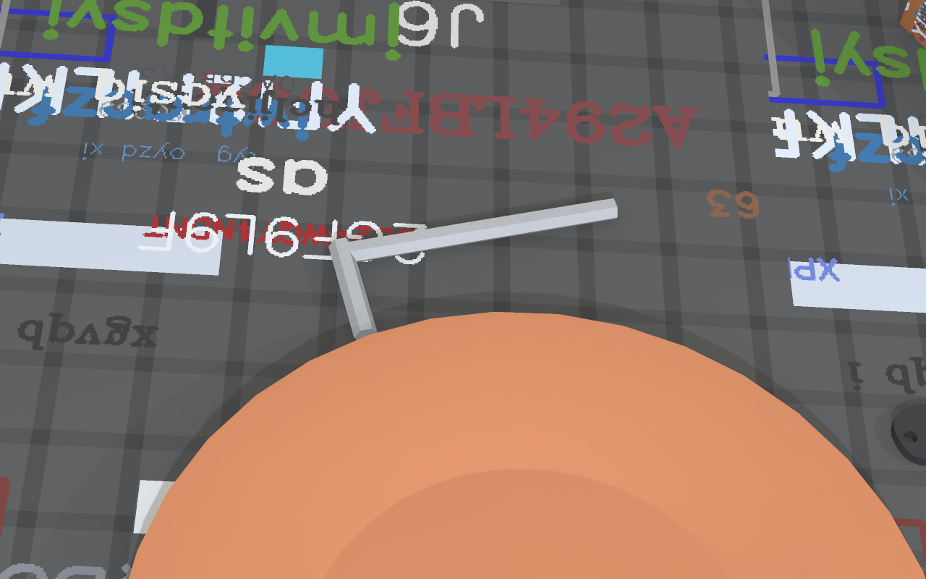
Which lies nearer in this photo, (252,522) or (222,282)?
(252,522)

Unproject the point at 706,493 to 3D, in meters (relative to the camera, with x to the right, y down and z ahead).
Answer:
(0.066, 0.055, 0.499)

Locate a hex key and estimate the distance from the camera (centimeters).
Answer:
(445, 238), 54.6 centimeters

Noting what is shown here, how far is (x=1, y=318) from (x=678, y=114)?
0.722ft

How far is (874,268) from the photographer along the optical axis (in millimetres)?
559

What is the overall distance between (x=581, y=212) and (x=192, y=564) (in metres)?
0.164

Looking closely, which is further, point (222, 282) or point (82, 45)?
point (82, 45)

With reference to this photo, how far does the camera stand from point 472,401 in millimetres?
507

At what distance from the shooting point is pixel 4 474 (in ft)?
1.623

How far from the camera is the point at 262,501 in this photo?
0.483 metres

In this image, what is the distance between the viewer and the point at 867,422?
20.73 inches

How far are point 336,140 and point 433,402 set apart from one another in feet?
0.348

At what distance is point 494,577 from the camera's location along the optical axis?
48.4 centimetres

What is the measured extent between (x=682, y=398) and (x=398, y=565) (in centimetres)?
9.3

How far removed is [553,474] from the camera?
19.82 inches

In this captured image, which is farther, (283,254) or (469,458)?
(283,254)

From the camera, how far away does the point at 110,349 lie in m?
0.520

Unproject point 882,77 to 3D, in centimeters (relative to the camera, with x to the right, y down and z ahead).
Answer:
(13.8, -7.0, 60.6)
